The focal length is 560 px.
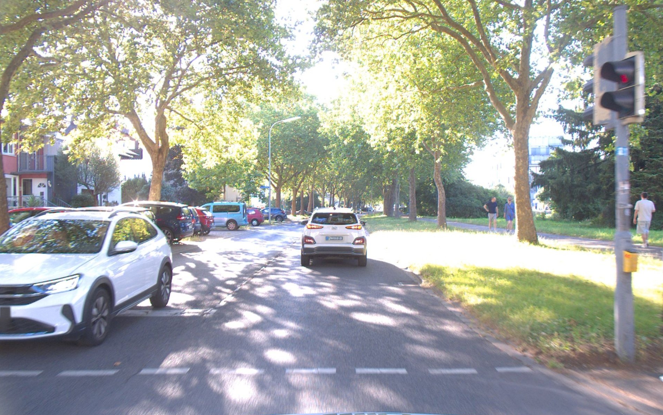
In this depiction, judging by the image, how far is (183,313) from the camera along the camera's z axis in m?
8.42

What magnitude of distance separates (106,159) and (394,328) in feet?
110

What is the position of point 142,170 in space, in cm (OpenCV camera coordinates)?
(-2027, -378, 6063)

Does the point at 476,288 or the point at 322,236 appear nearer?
the point at 476,288

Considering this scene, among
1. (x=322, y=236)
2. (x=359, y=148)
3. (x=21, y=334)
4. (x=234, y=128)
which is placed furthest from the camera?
(x=359, y=148)

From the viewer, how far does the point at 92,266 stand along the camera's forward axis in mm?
6453

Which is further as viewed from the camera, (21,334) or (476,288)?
(476,288)

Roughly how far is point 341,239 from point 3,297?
941cm

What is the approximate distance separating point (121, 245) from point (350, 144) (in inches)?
1616

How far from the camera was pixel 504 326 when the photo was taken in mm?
7050

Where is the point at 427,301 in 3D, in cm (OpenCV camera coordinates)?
(161, 150, 942)

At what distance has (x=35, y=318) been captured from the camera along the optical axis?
587 centimetres

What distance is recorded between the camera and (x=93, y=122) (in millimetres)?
24017

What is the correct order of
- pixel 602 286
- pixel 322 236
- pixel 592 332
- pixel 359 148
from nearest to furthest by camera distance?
1. pixel 592 332
2. pixel 602 286
3. pixel 322 236
4. pixel 359 148

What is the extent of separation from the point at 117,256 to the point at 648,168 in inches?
1503

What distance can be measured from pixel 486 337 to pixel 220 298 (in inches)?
194

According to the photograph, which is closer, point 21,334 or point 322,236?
point 21,334

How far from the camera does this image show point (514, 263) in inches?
533

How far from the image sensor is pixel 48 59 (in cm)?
1661

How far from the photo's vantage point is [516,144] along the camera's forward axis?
59.5 feet

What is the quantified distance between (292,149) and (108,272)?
56649mm

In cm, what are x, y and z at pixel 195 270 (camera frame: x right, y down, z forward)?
(-342, 151, 1424)

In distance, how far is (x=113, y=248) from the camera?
282 inches
